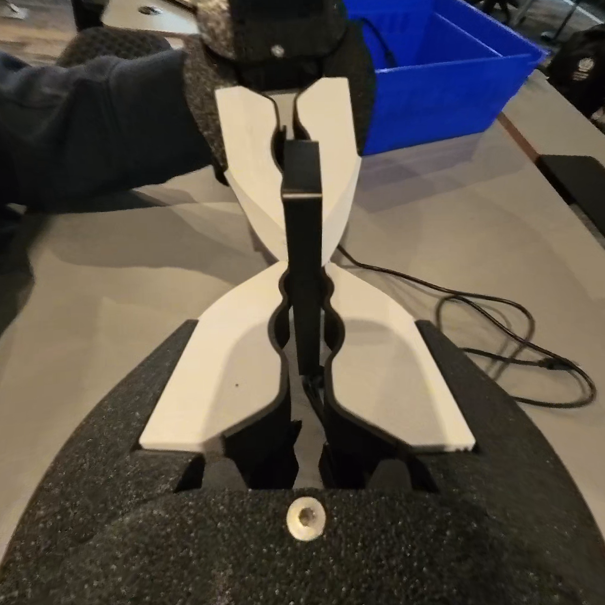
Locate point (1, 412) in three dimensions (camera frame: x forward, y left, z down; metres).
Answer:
(0.207, 0.186, 0.068)

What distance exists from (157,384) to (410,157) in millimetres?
422

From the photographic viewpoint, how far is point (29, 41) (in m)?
1.72

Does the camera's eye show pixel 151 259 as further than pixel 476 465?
Yes

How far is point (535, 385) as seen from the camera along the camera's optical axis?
259 millimetres

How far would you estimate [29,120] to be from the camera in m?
0.25

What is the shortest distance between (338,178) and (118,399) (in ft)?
0.40

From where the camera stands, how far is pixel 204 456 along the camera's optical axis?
6.2cm

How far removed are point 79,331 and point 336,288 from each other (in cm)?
21.8

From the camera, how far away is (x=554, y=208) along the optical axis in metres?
0.38

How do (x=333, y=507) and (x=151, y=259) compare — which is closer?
(x=333, y=507)

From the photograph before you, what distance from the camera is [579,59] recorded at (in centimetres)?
183.3

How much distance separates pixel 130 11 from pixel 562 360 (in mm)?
750

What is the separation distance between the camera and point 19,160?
0.842 ft

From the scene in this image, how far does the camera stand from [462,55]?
45.6 cm

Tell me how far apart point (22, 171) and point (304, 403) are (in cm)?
28.8

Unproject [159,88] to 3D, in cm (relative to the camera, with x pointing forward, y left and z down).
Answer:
(24.4, 10.8, -16.2)

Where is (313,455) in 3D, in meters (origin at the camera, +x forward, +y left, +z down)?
(0.214, -0.008, 0.099)

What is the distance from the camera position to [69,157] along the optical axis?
265mm

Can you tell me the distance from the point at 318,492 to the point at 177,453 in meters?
0.03
